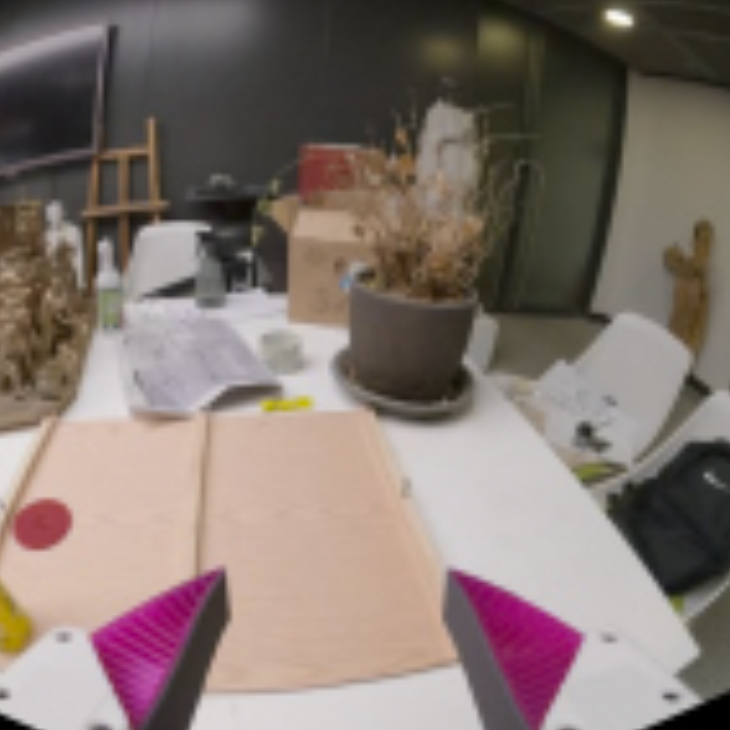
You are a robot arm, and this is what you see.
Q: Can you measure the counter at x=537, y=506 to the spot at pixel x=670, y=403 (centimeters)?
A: Looks like 92.0cm.
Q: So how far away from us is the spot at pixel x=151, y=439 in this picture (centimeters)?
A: The camera is 63.7cm from the spot at pixel x=151, y=439.
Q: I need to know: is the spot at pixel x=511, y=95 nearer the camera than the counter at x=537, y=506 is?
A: No.
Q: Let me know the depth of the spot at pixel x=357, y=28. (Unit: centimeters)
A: Close to 218.4cm.
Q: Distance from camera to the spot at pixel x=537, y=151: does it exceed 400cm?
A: No.
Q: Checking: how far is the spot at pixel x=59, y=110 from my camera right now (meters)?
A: It's 1.788m away.
